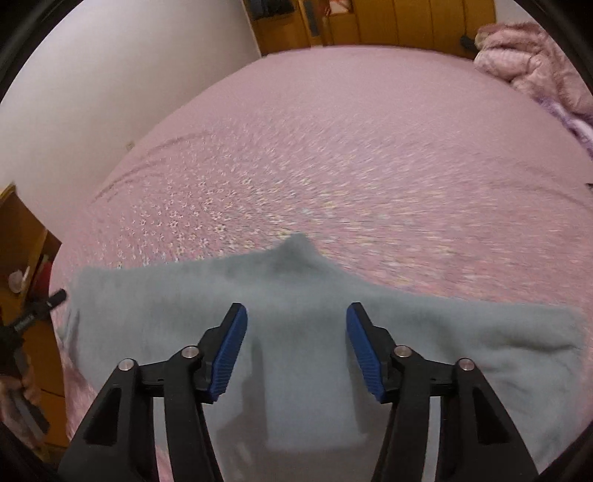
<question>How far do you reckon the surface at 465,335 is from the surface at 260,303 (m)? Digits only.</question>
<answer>0.141</answer>
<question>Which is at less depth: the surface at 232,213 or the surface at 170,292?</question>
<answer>surface at 170,292</answer>
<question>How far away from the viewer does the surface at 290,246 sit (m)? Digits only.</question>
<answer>0.178</answer>
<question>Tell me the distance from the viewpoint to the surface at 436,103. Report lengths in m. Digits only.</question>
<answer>0.295</answer>
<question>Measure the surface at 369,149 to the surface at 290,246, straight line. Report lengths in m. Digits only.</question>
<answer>0.161</answer>
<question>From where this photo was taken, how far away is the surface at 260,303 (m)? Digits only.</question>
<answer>0.153</answer>
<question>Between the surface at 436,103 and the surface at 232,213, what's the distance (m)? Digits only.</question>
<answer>0.407</answer>
